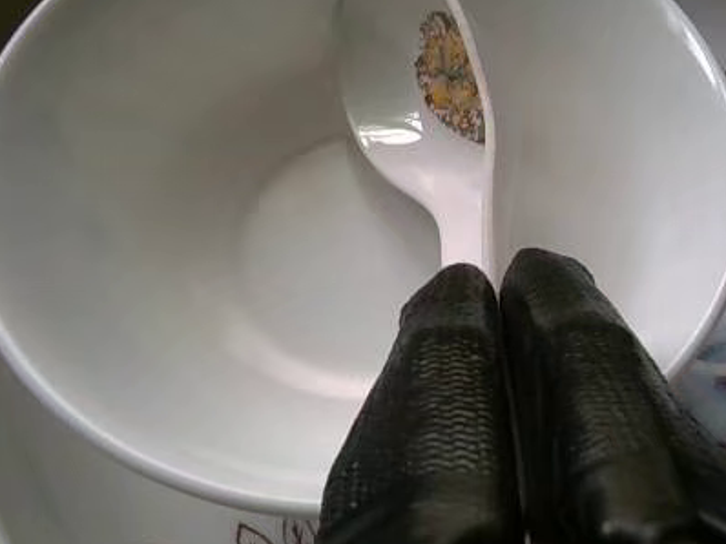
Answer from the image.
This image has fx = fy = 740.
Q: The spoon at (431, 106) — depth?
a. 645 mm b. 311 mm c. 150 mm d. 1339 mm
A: c.
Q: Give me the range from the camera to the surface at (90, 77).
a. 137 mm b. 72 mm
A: a.
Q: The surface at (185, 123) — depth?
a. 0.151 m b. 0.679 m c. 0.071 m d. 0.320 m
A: a.
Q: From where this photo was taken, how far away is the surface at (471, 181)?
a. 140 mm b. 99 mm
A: a.
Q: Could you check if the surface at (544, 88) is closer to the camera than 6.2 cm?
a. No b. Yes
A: a.
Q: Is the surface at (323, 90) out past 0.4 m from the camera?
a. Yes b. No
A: b.
